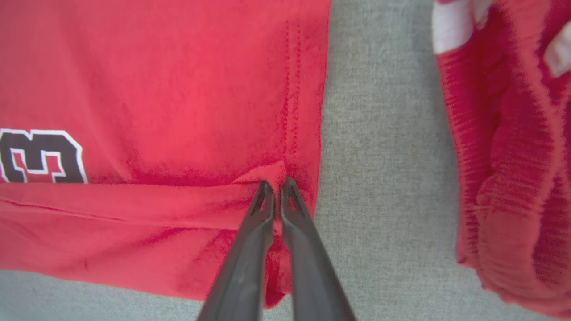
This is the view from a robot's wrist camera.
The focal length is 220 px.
1. Of the red hem @ (x=295, y=111) and the spot at (x=465, y=71), which is a longer way from the camera?
A: the red hem @ (x=295, y=111) B: the spot at (x=465, y=71)
A
2. Which one is closer up, the spot at (x=509, y=232) or the spot at (x=200, y=93)?
A: the spot at (x=200, y=93) B: the spot at (x=509, y=232)
B
3. what's the real distance the red hem @ (x=295, y=111) to the spot at (x=362, y=205)
A: 81mm B: 56mm
B
4. Depth reading at the spot at (x=486, y=146)?
A: 78mm B: 181mm C: 119mm
A
5. Looking at this photo, what's the depth of the spot at (x=362, y=205)?
A: 484mm B: 108mm C: 229mm
B
